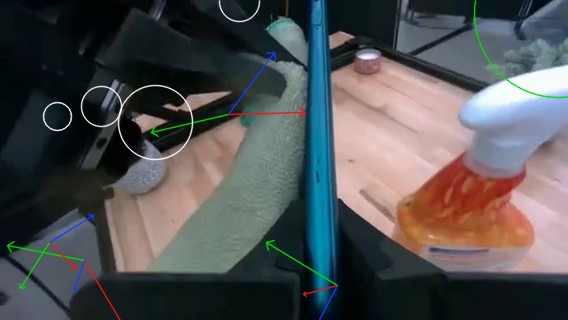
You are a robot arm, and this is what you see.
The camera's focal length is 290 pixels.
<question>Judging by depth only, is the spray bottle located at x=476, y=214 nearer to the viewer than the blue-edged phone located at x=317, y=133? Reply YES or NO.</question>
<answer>NO.</answer>
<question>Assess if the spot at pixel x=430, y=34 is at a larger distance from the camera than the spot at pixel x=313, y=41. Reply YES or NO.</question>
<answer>YES.</answer>
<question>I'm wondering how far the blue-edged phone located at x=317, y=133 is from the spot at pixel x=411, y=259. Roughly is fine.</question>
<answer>It's about 5 centimeters.</answer>
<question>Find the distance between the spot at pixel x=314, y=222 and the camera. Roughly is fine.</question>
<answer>About 8 centimeters.</answer>
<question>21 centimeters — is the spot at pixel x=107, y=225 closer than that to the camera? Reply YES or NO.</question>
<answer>NO.</answer>
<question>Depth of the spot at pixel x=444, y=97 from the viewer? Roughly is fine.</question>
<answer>I'd estimate 59 centimeters.</answer>
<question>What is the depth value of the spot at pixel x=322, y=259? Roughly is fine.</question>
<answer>The camera is 8 centimeters from the spot at pixel x=322, y=259.</answer>
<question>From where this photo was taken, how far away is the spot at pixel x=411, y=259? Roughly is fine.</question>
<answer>Estimated at 6 centimeters.</answer>
